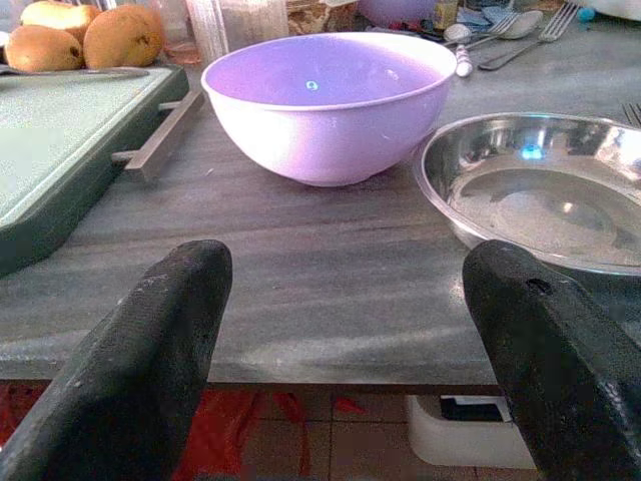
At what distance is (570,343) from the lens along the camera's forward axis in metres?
0.062

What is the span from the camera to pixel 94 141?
10.40 inches

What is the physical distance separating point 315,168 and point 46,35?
38.9 centimetres

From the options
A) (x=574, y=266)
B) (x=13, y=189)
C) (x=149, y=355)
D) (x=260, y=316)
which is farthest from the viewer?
(x=13, y=189)

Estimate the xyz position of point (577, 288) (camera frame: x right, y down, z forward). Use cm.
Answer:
(4.6, 0.9, 7.3)

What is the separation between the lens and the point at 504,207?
0.693 feet

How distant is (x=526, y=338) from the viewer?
7.3cm

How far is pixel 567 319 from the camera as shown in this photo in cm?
6.6

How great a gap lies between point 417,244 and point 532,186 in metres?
0.081

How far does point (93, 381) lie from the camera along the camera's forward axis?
0.055m

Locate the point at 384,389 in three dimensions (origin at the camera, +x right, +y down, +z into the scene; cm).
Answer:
(2.2, 5.6, 14.9)

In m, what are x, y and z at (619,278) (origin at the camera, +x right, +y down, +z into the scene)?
(0.102, 0.014, 0.139)

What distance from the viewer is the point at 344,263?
186 millimetres

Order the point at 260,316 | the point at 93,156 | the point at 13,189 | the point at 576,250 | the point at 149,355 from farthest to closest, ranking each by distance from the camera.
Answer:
the point at 93,156, the point at 13,189, the point at 576,250, the point at 260,316, the point at 149,355

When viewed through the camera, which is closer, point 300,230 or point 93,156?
point 300,230

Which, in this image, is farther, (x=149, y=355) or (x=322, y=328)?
(x=322, y=328)

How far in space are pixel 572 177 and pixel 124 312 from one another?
0.233 metres

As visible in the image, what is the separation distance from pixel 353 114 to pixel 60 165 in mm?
183

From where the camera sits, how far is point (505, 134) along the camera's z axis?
23.1 centimetres

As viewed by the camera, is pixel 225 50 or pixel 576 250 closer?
pixel 576 250

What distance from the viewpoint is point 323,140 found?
0.603ft

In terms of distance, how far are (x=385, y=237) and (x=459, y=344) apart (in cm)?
6.6

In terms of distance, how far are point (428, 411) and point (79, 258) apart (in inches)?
23.53
